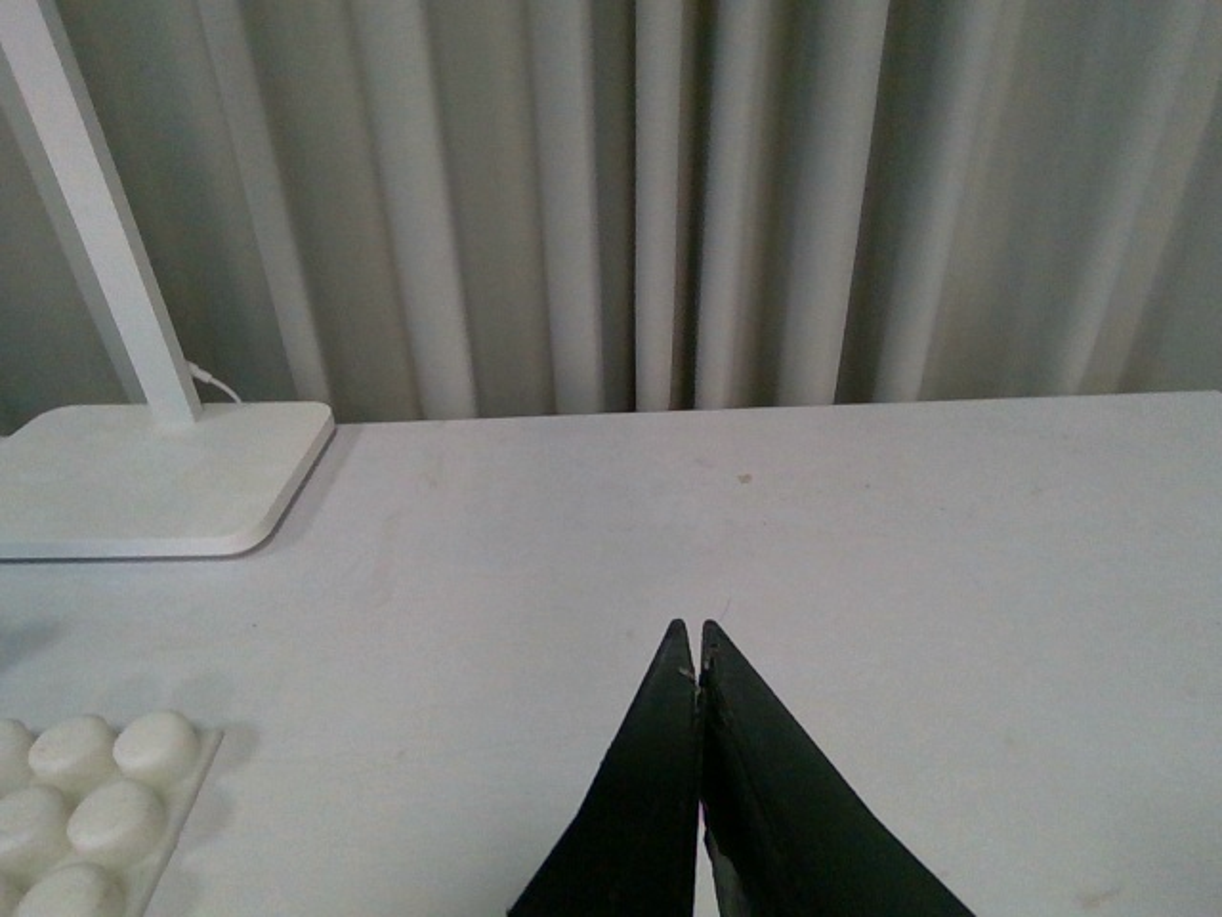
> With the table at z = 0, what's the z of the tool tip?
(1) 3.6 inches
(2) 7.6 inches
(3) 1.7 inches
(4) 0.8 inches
(2) 7.6 inches
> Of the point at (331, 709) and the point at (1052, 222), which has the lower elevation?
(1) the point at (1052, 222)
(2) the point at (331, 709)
(2) the point at (331, 709)
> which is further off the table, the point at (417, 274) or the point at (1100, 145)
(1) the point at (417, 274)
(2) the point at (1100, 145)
(2) the point at (1100, 145)
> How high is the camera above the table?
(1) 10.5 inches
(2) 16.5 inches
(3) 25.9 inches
(1) 10.5 inches
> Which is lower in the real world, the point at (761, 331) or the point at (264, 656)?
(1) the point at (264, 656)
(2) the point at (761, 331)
(1) the point at (264, 656)
